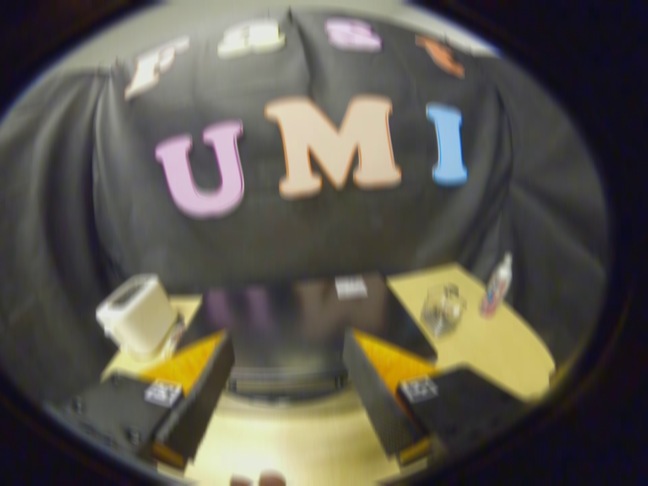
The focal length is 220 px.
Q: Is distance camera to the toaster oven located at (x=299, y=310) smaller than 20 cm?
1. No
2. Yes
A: 1.
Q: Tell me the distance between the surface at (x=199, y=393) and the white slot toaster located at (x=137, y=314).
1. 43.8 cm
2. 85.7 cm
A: 1.
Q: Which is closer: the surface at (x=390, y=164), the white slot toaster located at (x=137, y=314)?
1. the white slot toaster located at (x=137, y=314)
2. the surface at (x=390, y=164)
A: 1.
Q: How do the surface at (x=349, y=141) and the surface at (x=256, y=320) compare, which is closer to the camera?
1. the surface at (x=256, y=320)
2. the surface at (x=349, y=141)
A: 1.
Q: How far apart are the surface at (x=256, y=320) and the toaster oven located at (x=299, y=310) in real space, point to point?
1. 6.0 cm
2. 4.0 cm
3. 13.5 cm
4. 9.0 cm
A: 1.
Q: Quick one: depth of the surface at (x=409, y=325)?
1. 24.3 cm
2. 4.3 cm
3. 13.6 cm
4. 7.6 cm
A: 1.
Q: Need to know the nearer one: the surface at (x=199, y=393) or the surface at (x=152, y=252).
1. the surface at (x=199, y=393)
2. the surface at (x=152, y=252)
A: 1.
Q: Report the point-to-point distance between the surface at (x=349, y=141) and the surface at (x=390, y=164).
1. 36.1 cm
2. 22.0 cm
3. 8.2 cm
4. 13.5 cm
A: 4.
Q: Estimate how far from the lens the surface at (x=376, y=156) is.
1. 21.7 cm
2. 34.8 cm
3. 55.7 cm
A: 3.
